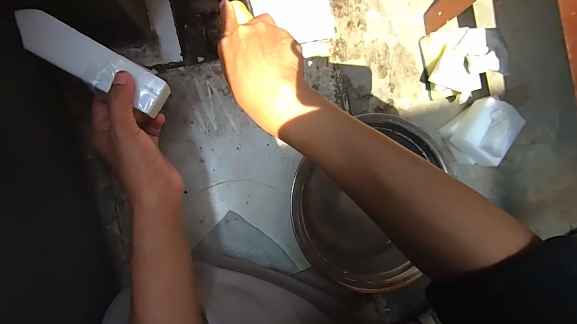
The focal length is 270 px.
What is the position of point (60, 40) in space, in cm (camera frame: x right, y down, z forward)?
(-19.9, -10.7, 24.0)

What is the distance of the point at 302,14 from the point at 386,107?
19.8cm

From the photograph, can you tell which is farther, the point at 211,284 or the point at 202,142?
the point at 202,142

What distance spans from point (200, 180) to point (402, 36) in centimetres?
39.1

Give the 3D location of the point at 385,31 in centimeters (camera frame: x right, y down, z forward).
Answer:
(15.7, -21.2, 44.4)

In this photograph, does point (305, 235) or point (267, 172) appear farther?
point (267, 172)

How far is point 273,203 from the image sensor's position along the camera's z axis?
416 mm

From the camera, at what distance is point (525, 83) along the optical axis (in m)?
0.47

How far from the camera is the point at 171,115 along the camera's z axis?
0.39 meters

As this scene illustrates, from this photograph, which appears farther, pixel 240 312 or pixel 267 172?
pixel 267 172

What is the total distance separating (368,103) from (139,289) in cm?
38.6

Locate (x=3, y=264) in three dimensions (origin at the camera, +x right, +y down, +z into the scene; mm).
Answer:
(-255, 91, 246)

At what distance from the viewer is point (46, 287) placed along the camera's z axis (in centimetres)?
27.8

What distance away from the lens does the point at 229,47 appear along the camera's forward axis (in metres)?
0.25

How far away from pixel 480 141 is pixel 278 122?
0.34m

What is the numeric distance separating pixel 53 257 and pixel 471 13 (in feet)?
2.25

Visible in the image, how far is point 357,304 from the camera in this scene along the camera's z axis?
0.41 m

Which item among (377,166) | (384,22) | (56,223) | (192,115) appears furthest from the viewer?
(384,22)

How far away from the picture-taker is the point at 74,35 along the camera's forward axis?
0.24 meters

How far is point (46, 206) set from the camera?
28.8cm

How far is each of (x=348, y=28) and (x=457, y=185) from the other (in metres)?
0.34

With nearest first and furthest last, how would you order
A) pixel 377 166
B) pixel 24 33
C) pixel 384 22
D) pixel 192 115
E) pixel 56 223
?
pixel 377 166
pixel 24 33
pixel 56 223
pixel 192 115
pixel 384 22

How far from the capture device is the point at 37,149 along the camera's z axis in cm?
28.1
